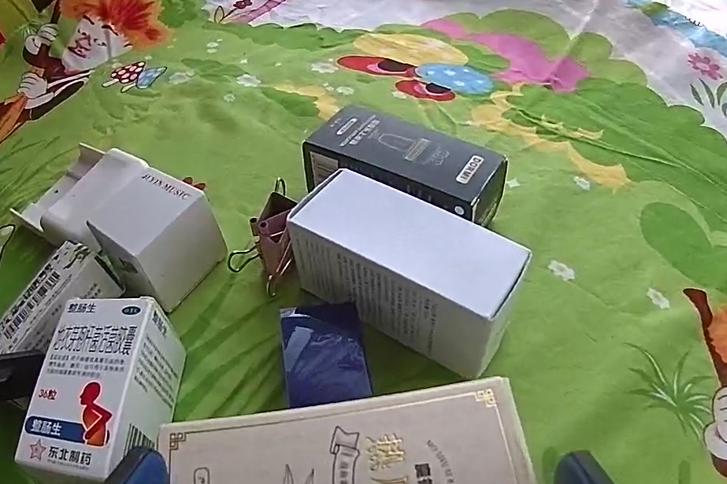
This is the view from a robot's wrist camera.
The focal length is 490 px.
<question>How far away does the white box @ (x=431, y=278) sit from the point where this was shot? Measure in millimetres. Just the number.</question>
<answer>153</answer>
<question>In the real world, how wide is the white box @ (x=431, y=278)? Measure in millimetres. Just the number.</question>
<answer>50</answer>
